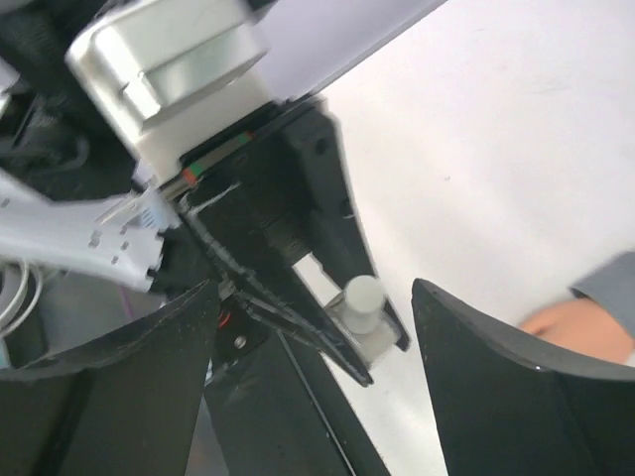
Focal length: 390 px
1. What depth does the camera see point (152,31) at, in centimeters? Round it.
10
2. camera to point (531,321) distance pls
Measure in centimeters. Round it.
40
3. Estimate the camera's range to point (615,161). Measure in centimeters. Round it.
46
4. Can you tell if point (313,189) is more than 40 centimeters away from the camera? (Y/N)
N.
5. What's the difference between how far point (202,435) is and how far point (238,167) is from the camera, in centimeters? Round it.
34
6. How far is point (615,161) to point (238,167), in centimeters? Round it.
50
